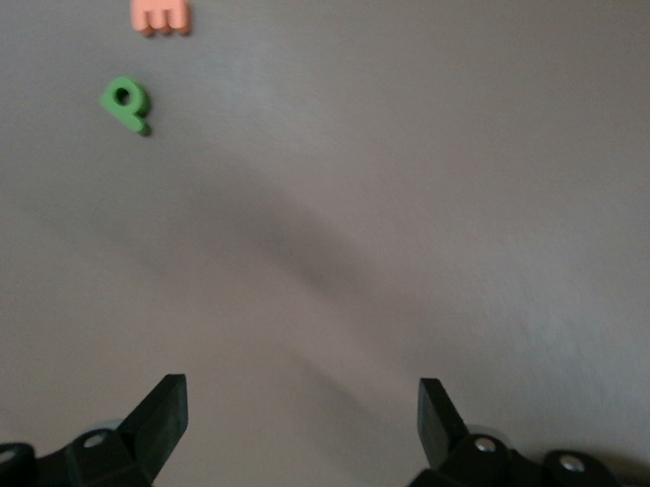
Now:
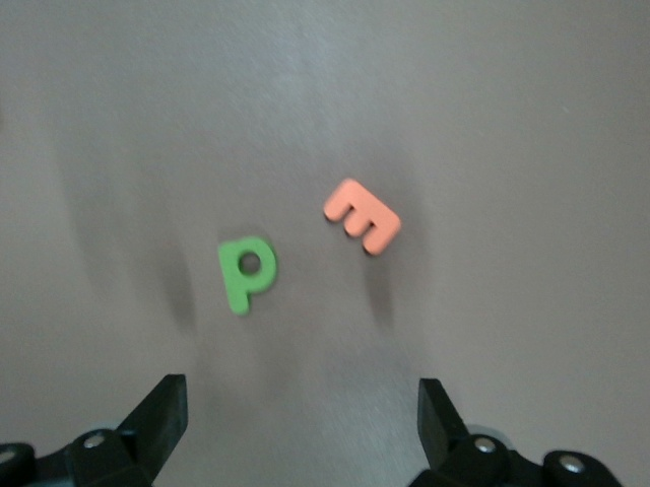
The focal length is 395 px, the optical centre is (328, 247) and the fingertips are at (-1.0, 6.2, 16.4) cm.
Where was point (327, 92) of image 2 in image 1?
out of view
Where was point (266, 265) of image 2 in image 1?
[132, 90]
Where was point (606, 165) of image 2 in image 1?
out of view
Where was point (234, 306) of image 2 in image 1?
[131, 128]
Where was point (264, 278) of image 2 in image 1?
[137, 99]
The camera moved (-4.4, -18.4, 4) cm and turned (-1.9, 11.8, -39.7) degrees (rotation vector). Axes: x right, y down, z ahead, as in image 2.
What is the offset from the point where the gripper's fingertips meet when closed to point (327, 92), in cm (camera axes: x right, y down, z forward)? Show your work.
Match in image 1: out of view, so can't triangulate
Depth by eye ≈ 17.6 cm
Right of the camera = (x − centre x) × depth ÷ focal length = (327 − 328) × 17.6 ÷ 395 = 0.0 cm
Down from the camera = (y − centre y) × depth ÷ focal length = (92 − 247) × 17.6 ÷ 395 = -6.9 cm
From the fingertips = (right, down, depth) − fingertips = (0.0, -6.9, 17.6) − (-1.0, 6.2, 16.4) = (1.0, -13.1, 1.2) cm
Between the fingers? no
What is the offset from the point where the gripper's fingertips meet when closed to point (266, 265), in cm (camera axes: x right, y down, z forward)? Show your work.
Match in image 1: (132, 90)
Lens distortion: small
Corrected for the turn = (132, 90) rotated by (1.9, -11.8, 39.7) degrees = (197, -70)
Parallax in y = -70 − 265 = -335 px
Pixels from centre = -70 − 247 = -317 px
Depth = (focal length × move down − pixels from centre × move ahead) ÷ parallax = (395 × (-18.4) − (-317) × 4) ÷ (-335) = (-7268 − (-1268)) ÷ (-335) = -6000 ÷ (-335) = 17.9 cm
Right of the camera = (x − centre x) × depth ÷ focal length = (266 − 328) × 17.9 ÷ 395 = -2.8 cm
Down from the camera = (y − centre y) × depth ÷ focal length = (265 − 247) × 17.9 ÷ 395 = 0.8 cm
From the fingertips = (right, down, depth) − fingertips = (-2.8, 0.8, 17.9) − (-1.0, 6.2, 16.4) = (-1.8, -5.4, 1.5) cm
Between the fingers? no
